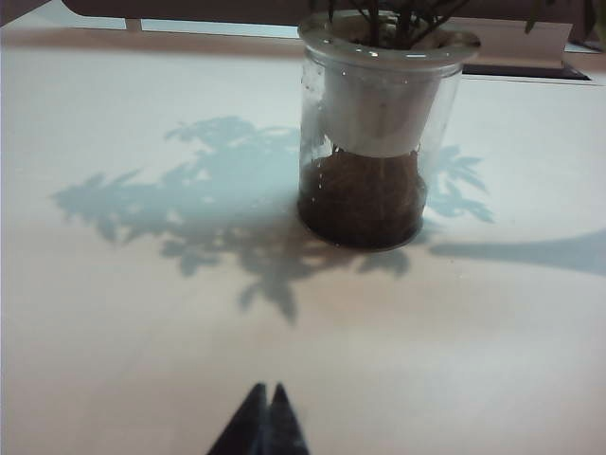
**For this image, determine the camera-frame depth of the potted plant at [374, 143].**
about 28 centimetres

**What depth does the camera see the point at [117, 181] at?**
about 37 centimetres

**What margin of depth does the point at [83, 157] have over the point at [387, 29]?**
about 12 centimetres

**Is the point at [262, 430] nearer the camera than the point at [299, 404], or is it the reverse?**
the point at [262, 430]

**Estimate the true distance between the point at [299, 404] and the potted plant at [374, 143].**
about 16 centimetres

